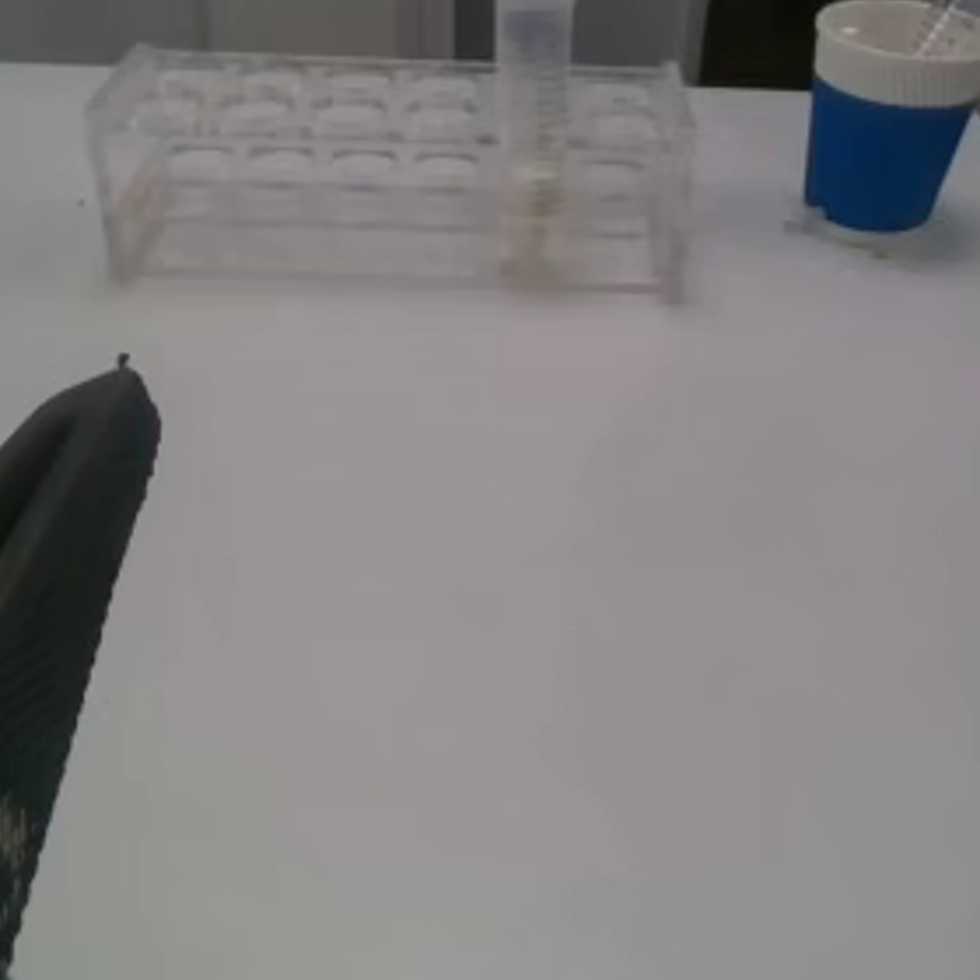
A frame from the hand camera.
depth from camera for the blue-and-white paper cup
Reply in plain English.
I'd estimate 47.0 cm.
What's the grasp width for the blue-and-white paper cup? Reply in plain English.
Just about 6.4 cm.
how big is the blue-and-white paper cup lengthwise
Reply in plain English.
around 10.1 cm
